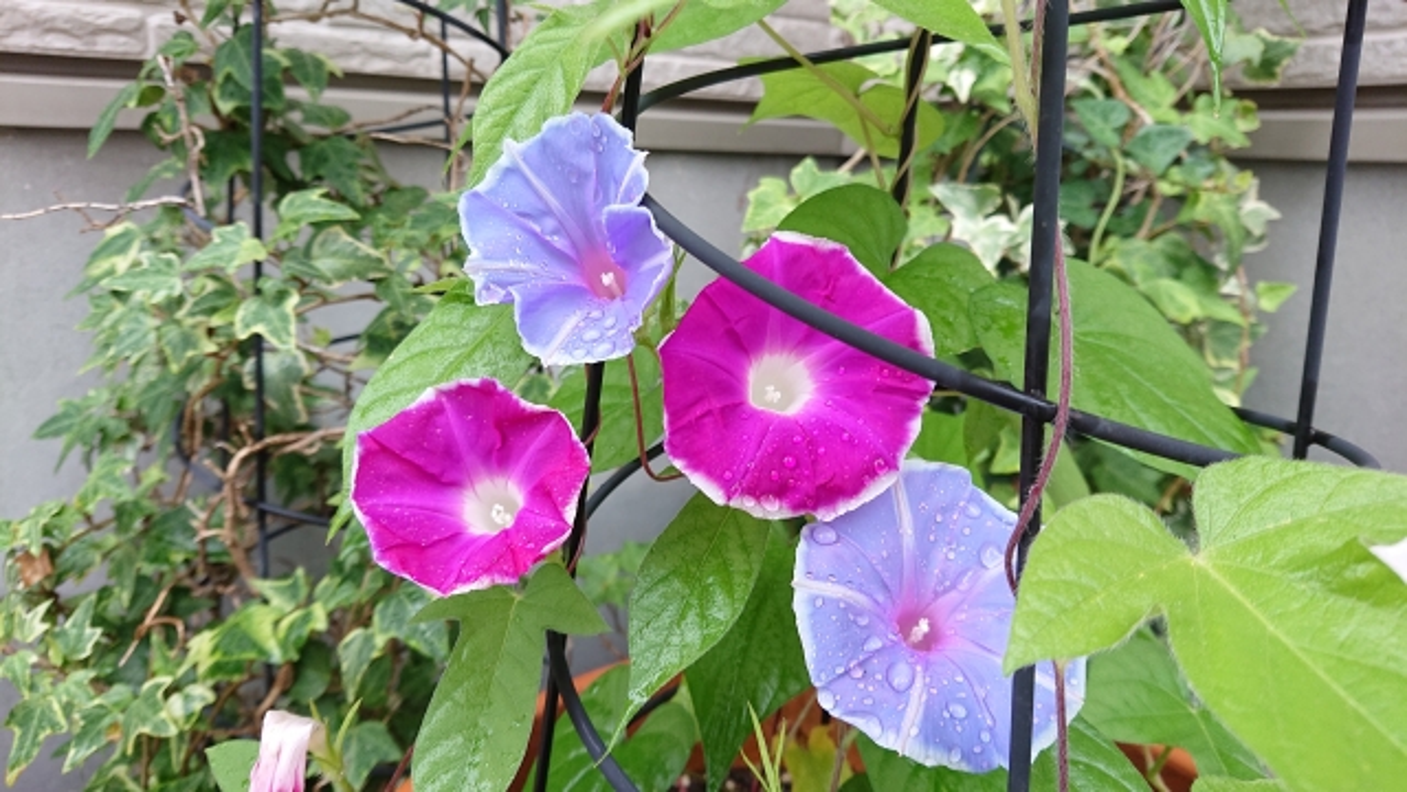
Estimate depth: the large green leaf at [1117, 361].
32.6cm
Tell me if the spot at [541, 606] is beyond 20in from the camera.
No
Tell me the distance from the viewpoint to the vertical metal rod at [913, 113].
36.7cm
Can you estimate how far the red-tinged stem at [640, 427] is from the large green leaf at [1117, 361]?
14.3cm
